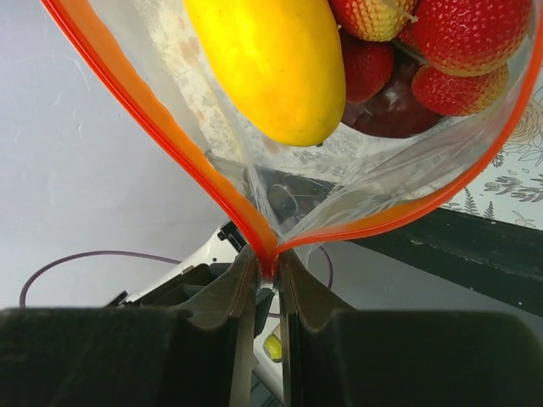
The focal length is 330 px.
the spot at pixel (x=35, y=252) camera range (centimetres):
66
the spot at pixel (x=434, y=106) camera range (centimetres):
18
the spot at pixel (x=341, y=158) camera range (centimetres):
44
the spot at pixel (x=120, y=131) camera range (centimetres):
69
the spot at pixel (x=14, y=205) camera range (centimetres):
62
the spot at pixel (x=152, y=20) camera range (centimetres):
60
